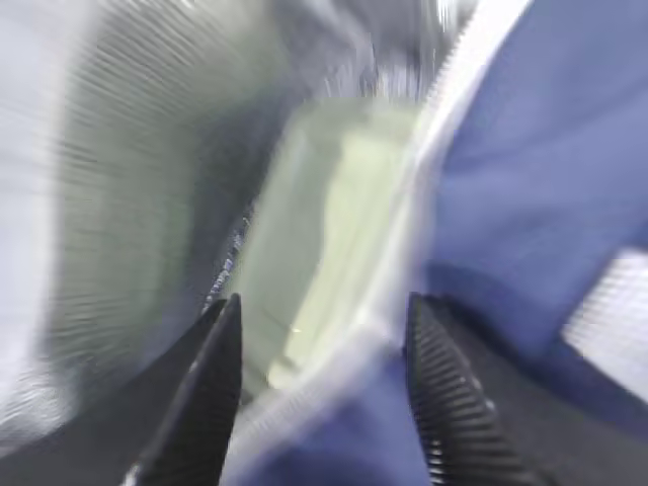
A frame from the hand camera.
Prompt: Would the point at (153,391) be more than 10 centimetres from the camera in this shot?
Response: No

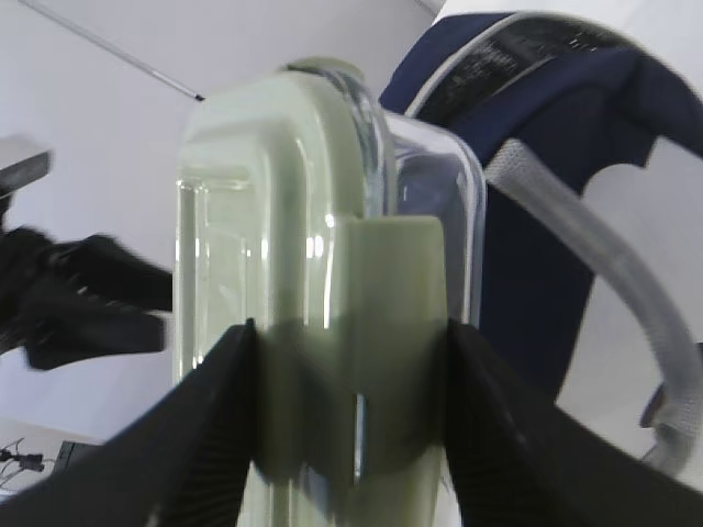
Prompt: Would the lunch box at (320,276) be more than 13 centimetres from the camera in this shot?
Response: No

